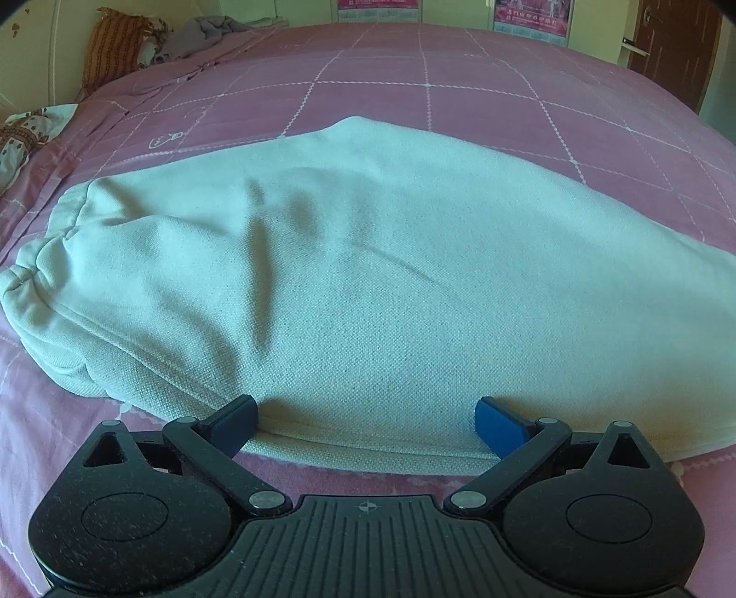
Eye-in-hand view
camera to the surface at (195, 367) distance pls
Use m. Format: JSON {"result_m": 0.151}
Looking at this photo, what's the depth of the surface at (301, 106), in m? Format: JSON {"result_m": 0.345}
Let me know the depth of the surface at (521, 309). Use m. Format: JSON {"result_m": 0.168}
